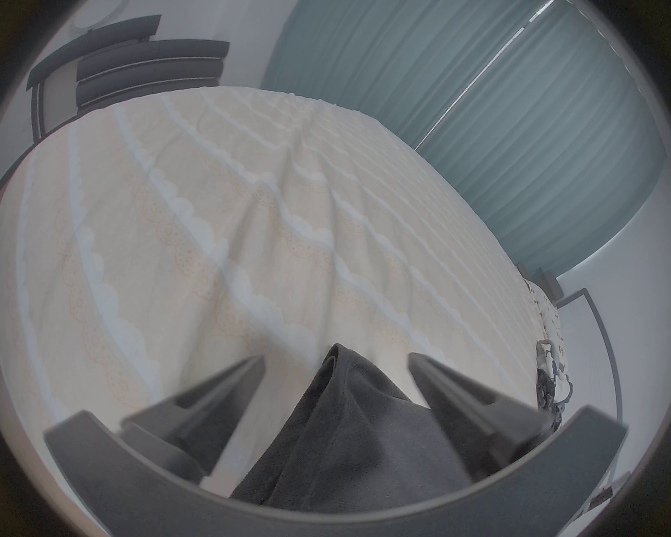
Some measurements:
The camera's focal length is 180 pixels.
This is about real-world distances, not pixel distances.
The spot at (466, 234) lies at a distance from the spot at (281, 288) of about 0.56 meters.
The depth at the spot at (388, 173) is 0.37 meters.
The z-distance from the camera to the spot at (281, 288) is 0.12 meters.
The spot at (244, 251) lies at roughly 0.12 meters from the camera.
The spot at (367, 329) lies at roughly 0.14 meters from the camera.
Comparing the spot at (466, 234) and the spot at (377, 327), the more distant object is the spot at (466, 234).
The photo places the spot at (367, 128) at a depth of 0.59 meters.
